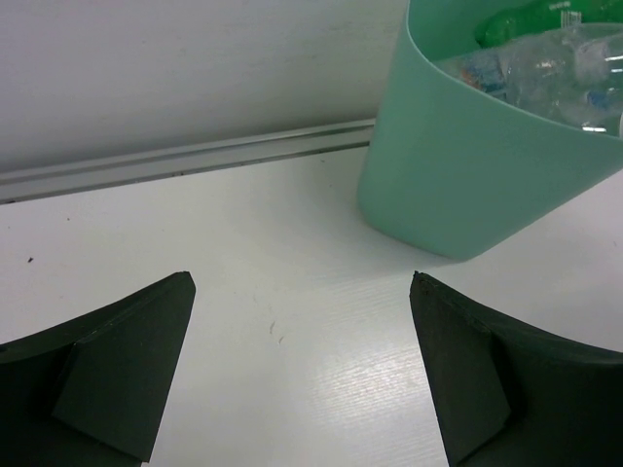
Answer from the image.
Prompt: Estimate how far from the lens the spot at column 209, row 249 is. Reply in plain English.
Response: The estimated depth of the spot at column 209, row 249 from the camera is 45.3 centimeters.

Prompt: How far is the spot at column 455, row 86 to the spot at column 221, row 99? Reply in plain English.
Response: The distance from the spot at column 455, row 86 to the spot at column 221, row 99 is 33.8 centimeters.

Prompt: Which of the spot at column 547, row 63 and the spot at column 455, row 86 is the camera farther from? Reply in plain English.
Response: As for the spot at column 547, row 63 and the spot at column 455, row 86, the farther away is the spot at column 547, row 63.

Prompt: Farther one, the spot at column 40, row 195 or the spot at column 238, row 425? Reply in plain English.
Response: In terms of distance to the camera, between the spot at column 40, row 195 and the spot at column 238, row 425 the larger belongs to the spot at column 40, row 195.

